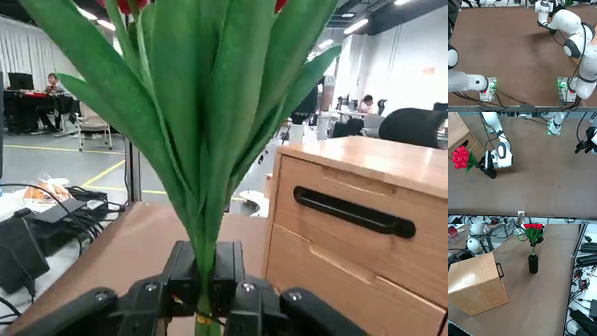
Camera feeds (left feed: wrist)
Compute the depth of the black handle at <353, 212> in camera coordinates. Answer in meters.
About 0.416 meters.

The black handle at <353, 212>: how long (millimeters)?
196 millimeters.

